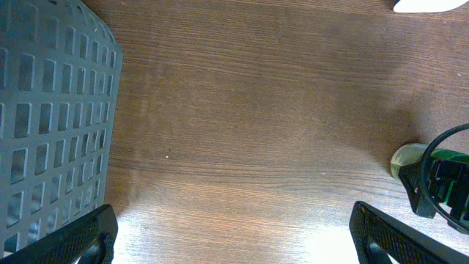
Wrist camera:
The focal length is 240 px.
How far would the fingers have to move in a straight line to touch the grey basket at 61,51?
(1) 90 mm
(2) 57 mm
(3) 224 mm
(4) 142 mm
3

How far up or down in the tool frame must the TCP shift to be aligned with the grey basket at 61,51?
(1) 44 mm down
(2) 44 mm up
2

